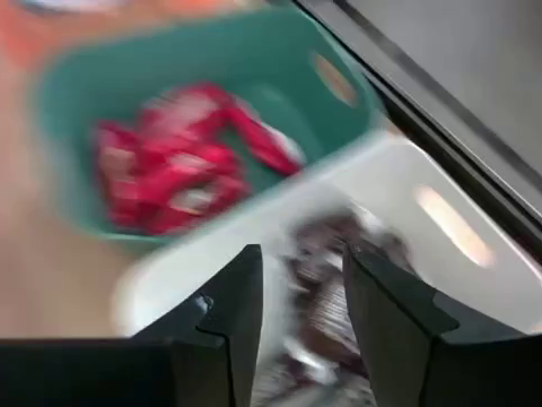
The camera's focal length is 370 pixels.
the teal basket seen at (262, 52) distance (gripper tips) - 25 cm
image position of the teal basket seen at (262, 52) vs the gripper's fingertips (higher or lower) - higher
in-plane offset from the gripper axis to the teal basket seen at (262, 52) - left 2 cm, up 6 cm
